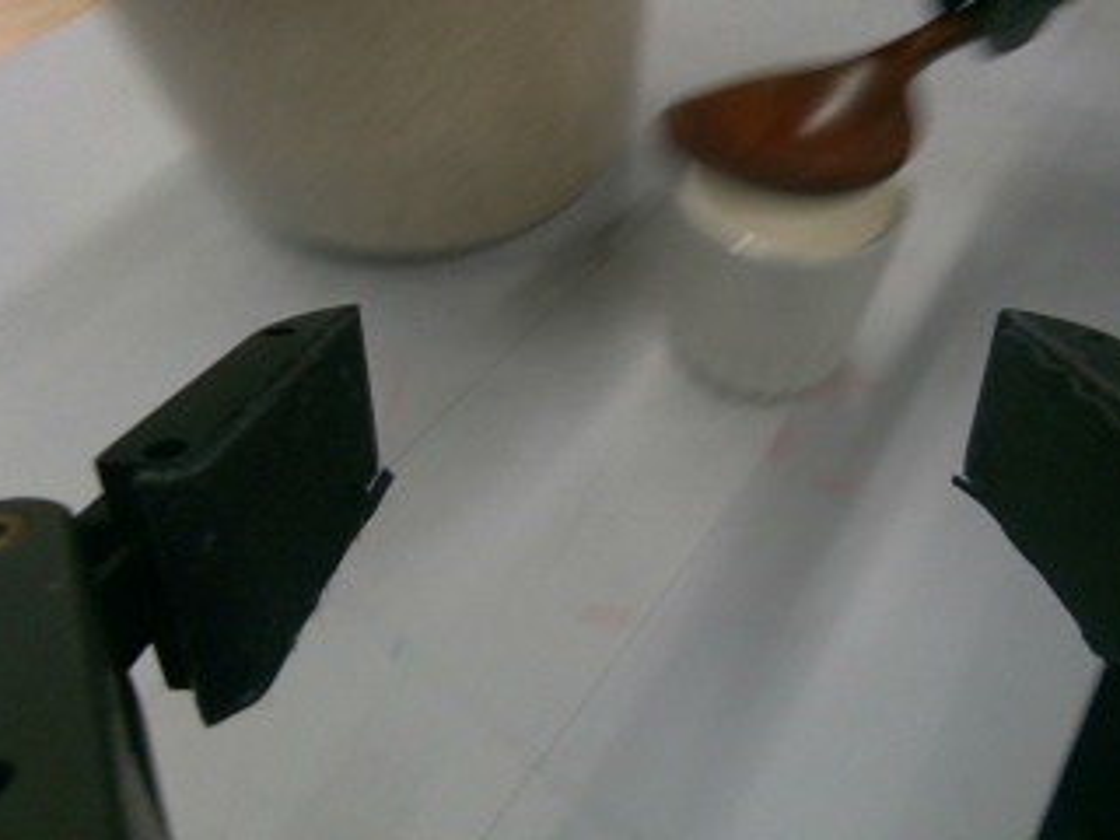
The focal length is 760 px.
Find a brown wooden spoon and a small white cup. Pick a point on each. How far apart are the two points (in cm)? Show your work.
Brown wooden spoon: pixel (806, 131), depth ≈ 19.0 cm
Small white cup: pixel (778, 253), depth ≈ 19.5 cm
Offset across the image ≈ 3.1 cm
Depth offset = 19.5 − 19.0 = 0.5 cm
Total distance = √(offset across the image² + depth offset²) = √(3.1² + 0.5²) = 3.1 cm
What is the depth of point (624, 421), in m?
0.248
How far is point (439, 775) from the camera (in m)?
0.191
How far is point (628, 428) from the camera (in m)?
0.247
